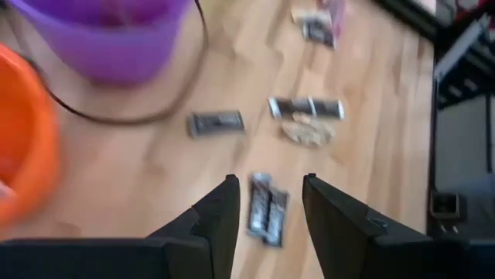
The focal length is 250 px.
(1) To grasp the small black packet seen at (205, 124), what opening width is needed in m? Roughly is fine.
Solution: 0.03
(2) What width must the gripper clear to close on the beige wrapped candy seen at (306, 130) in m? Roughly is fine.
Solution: 0.05
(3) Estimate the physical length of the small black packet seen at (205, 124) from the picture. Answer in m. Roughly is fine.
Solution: 0.08
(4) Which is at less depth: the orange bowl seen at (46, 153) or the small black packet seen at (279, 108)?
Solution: orange bowl
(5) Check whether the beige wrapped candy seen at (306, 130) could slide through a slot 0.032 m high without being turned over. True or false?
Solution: True
